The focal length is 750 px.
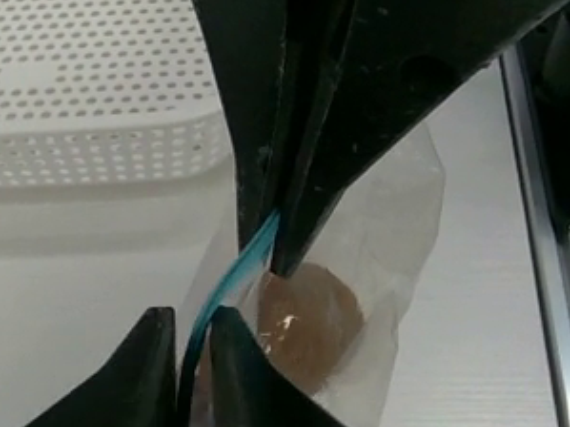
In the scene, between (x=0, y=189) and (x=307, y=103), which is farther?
(x=0, y=189)

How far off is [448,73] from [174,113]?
289 millimetres

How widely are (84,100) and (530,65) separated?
29.0 cm

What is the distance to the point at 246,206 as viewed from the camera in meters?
0.15

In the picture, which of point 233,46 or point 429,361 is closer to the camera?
point 233,46

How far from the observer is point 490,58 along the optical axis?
93 mm

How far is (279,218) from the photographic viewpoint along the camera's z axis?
14.9 cm

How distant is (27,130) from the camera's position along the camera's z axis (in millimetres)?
368

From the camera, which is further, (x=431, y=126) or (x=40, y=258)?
(x=431, y=126)

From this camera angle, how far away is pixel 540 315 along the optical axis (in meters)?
0.41

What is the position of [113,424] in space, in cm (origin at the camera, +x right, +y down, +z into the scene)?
(-2.0, 2.5, 8.5)

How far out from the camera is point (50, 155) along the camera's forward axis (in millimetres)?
401

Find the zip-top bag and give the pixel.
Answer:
(391, 201)

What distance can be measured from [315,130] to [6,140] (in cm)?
29.3

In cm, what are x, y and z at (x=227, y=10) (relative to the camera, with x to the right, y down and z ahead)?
(-0.8, -2.9, 10.6)

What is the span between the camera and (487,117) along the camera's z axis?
19.24 inches

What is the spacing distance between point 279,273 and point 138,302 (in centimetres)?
25.9

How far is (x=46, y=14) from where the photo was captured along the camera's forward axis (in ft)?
1.75
